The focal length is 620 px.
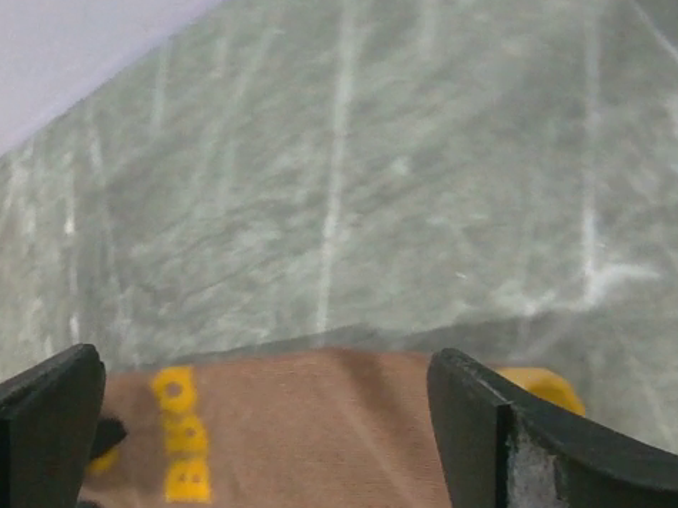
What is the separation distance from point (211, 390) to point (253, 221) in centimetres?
9.3

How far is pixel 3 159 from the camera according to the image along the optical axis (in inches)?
20.37

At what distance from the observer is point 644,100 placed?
8.69 inches

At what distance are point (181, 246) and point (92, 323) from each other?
0.107 metres

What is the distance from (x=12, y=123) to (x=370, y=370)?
1.249 feet

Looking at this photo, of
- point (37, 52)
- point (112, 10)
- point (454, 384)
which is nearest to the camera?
point (454, 384)

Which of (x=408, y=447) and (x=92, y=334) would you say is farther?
(x=92, y=334)

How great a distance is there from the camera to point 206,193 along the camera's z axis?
35.2 cm

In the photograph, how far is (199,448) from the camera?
12.90 inches

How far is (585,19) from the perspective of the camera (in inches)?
9.25

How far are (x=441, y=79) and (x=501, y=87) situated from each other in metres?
0.028

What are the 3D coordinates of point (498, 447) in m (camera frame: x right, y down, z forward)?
(0.025, 0.030, 0.097)

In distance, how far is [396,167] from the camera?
27.8 centimetres

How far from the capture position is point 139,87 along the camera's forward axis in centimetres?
40.2

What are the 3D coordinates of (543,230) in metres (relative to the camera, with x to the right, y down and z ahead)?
(0.075, -0.008, 0.236)

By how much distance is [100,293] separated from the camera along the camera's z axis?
40.9cm

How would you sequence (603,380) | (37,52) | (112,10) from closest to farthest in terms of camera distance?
(603,380)
(112,10)
(37,52)

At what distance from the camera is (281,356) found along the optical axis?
0.304m

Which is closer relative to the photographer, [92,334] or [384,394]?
[384,394]

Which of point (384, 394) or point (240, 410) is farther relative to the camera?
point (240, 410)

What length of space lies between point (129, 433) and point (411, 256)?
21.5 centimetres

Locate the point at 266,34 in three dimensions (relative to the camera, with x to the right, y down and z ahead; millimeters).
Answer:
(-40, -117, 334)
